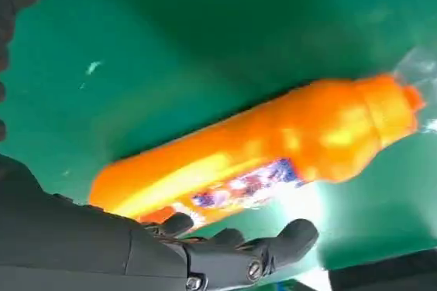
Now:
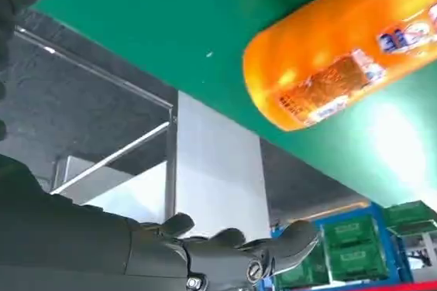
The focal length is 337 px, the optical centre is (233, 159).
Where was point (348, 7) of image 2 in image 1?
[170, 168]
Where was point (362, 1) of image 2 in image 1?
[180, 166]
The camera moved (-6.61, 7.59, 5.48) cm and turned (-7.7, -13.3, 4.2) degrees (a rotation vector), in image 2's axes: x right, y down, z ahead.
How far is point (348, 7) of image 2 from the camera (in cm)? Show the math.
In image 1: (170, 168)
Lens distortion: small
With the camera's turn undone = (170, 168) rotated by (7.7, 13.3, -4.2) degrees = (248, 124)
Parallax in y = 124 - 7 = 117 px
Pixels from centre = 124 - 159 = -35 px
Depth = (focal length * move down - pixels from centre * move ahead) / parallax = (337 * 7.59 - (-35) * 5.48) / 117 = (2557.83 - (-191.8)) / 117 = 2749.63 / 117 = 23.5 cm
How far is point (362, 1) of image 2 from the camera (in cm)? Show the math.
In image 1: (180, 166)
Lens distortion: small
With the camera's turn undone = (180, 166) rotated by (7.7, 13.3, -4.2) degrees = (258, 122)
Parallax in y = 122 - 1 = 121 px
Pixels from centre = 122 - 159 = -37 px
Depth = (focal length * move down - pixels from centre * move ahead) / parallax = (337 * 7.59 - (-37) * 5.48) / 121 = (2557.83 - (-202.76)) / 121 = 2760.59 / 121 = 22.8 cm
